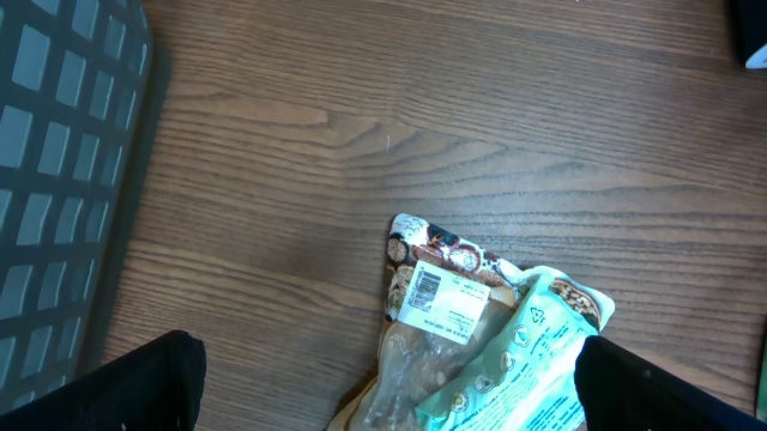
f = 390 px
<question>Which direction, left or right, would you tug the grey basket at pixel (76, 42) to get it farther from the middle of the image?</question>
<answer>Left</answer>
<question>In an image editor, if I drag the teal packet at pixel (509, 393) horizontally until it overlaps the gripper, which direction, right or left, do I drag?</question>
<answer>Left</answer>
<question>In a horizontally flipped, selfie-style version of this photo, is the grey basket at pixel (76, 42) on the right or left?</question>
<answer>Right</answer>
